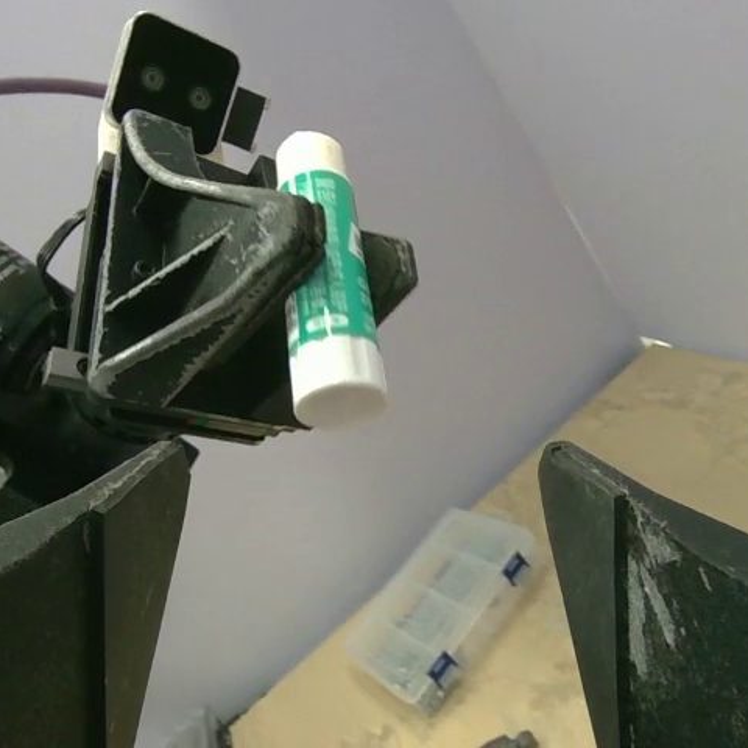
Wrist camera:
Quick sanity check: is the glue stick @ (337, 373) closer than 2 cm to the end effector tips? no
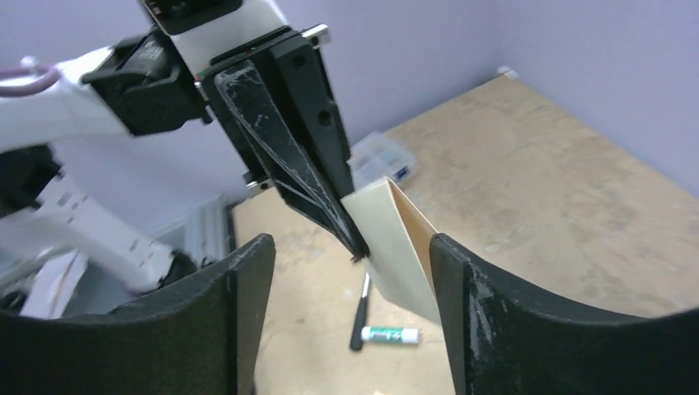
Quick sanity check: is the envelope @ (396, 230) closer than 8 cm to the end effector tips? yes
